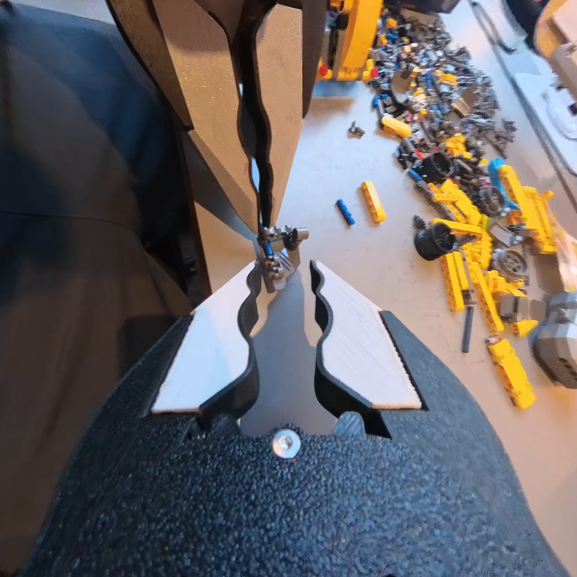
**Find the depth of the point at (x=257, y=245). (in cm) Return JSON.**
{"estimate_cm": 16.8}

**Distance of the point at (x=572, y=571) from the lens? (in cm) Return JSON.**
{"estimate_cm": 18.9}

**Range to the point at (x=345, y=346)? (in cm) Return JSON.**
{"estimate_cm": 8.0}

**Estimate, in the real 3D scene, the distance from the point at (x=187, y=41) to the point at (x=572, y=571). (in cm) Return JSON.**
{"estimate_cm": 42.2}

